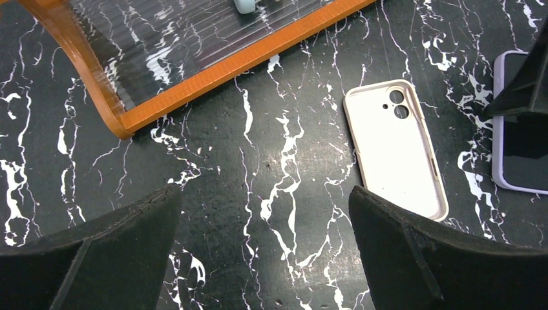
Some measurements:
* **the empty cream case at <395, 148> camera distance (centimetres):** 29.0
* **depth of the cased phone at <517, 148> (centimetres):** 28.2
* **depth of the spot at <333, 56> (centimetres):** 30.8
